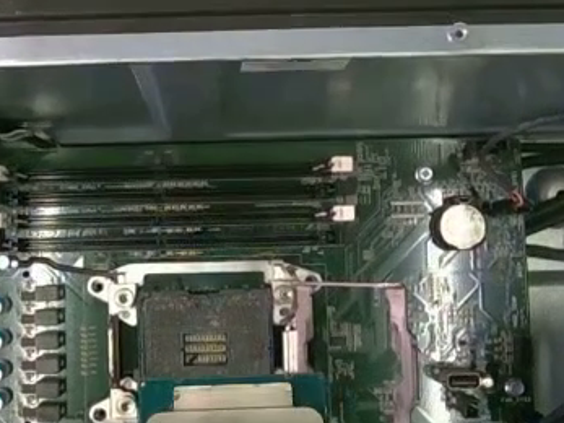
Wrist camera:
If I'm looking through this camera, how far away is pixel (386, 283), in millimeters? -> 293mm.
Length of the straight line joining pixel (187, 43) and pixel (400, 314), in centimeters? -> About 18.8cm, straight-line.
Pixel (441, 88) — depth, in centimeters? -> The camera is 21.6cm from pixel (441, 88).
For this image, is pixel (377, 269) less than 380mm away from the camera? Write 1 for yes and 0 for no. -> 1
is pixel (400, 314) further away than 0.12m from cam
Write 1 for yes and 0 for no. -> 1
